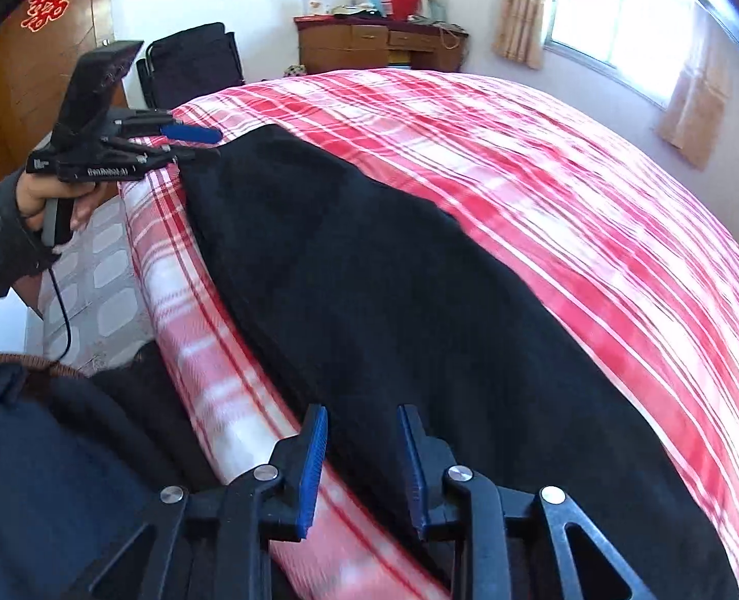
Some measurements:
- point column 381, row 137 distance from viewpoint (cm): 36.2
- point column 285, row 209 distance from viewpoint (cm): 23.5
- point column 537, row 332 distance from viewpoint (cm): 17.0
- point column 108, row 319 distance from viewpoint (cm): 87.2
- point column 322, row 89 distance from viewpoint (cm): 48.6
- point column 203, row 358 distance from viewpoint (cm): 18.0
